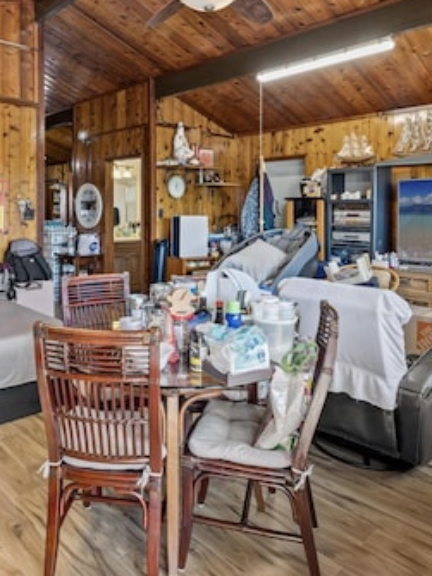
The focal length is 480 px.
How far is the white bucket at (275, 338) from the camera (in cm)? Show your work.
Edge pixels: (275, 320), (275, 362)
True size ~ 17.8 cm
Size in the image = 362 - 320 = 42 px
Depth = focal length * true size / size in the image = 480 * 17.8 / 42 = 203.4 cm
